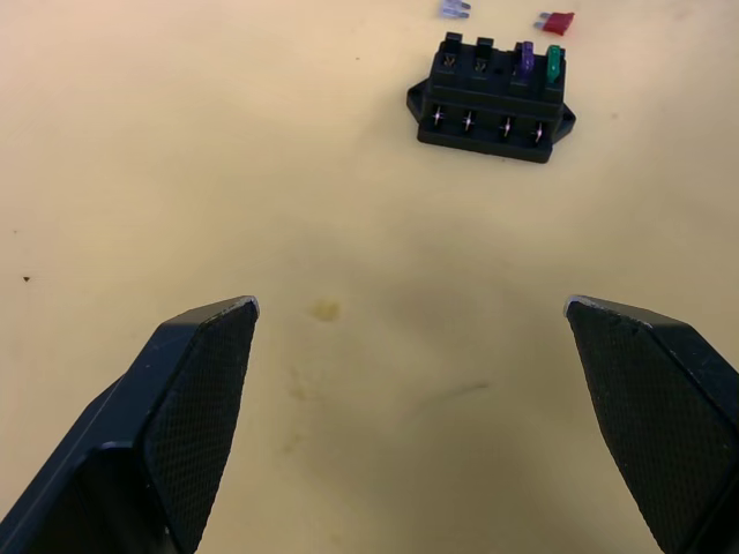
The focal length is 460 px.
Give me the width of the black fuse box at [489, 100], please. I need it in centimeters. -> Roughly 5 centimeters.
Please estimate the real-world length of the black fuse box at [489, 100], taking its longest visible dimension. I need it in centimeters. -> Roughly 7 centimeters.
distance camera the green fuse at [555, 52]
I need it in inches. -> Roughly 8 inches.
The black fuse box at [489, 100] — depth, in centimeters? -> Roughly 20 centimeters.
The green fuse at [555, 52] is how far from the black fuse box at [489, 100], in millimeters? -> Roughly 33 millimeters.
